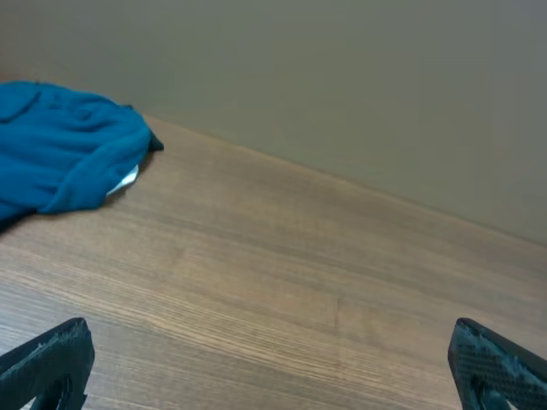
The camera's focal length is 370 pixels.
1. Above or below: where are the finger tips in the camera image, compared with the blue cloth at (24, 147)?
In the camera image, the finger tips are below the blue cloth at (24, 147).
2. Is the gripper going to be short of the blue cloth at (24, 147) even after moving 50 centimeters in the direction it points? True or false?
False.
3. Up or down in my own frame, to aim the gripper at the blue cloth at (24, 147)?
Go down.
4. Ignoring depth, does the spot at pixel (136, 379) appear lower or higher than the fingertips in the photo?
The spot at pixel (136, 379) is lower in the photo.
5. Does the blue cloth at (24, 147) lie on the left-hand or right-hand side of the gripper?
Left, as far as I can tell.
